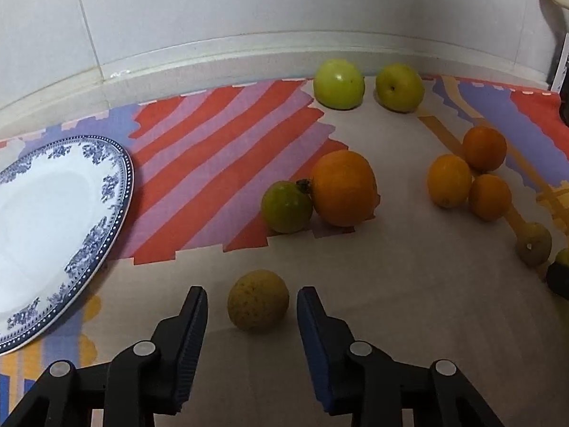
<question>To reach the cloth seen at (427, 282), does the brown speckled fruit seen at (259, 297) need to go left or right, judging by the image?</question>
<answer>Right.</answer>
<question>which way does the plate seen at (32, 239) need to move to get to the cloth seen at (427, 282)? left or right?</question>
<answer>Right.</answer>
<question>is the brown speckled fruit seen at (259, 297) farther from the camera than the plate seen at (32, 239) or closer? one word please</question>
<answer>Closer.</answer>
